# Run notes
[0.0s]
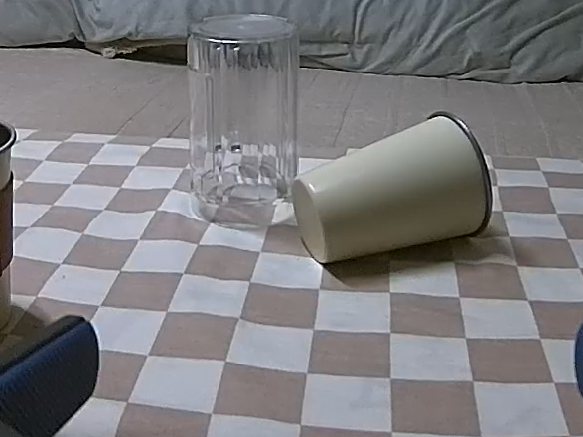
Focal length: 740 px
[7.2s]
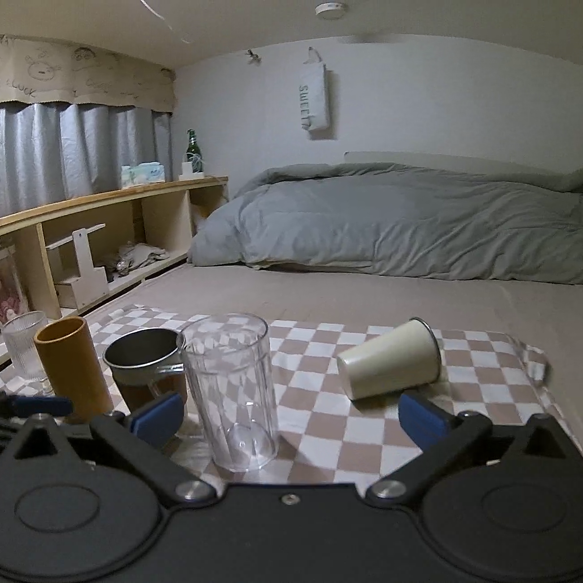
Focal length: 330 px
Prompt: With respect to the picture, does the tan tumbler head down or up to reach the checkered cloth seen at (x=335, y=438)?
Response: down

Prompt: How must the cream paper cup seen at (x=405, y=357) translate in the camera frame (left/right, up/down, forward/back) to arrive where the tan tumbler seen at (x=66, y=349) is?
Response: left by 14.4 inches / up by 0.4 inches / back by 2.1 inches

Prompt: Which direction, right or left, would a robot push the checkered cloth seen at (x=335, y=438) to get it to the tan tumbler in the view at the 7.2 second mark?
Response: left

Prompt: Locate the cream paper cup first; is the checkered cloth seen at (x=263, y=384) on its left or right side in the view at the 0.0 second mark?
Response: left

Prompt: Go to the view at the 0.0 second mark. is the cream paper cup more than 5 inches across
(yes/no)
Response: no

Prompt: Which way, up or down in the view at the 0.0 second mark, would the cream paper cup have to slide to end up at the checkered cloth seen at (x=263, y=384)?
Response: down

